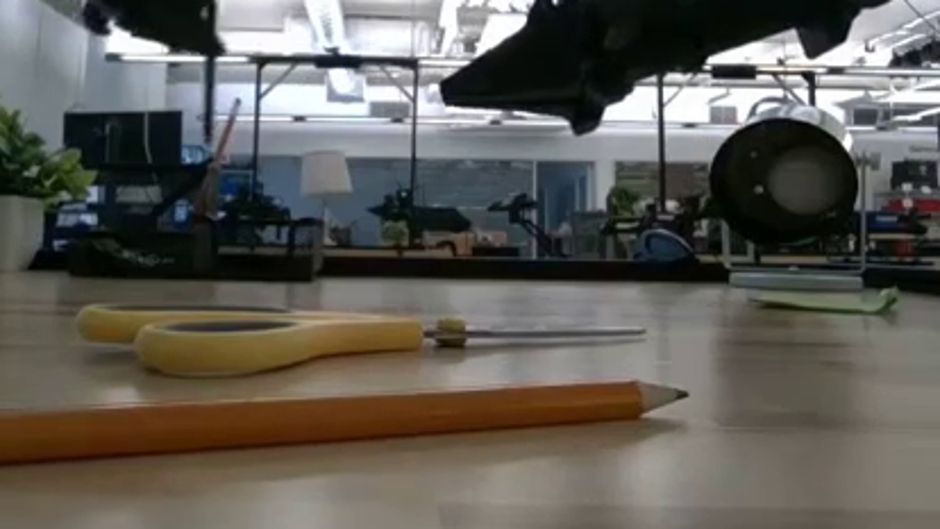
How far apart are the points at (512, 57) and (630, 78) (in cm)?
6.6
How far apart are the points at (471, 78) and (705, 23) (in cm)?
12.5
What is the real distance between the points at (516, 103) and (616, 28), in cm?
10.2
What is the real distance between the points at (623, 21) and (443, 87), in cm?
12.1
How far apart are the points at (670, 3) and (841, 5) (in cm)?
8.9
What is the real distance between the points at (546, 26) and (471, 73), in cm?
4.8
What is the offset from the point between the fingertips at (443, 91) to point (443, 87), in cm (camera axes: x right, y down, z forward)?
0.0, -0.2, -0.4
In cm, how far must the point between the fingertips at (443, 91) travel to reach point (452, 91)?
0.9
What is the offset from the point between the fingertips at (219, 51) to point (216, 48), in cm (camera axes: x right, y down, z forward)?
0.0, 0.0, -1.1
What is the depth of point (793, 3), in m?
0.389
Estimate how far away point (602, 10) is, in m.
0.326
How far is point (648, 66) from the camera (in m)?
0.403
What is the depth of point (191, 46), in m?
0.656
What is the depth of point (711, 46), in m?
0.397
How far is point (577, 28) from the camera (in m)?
0.383
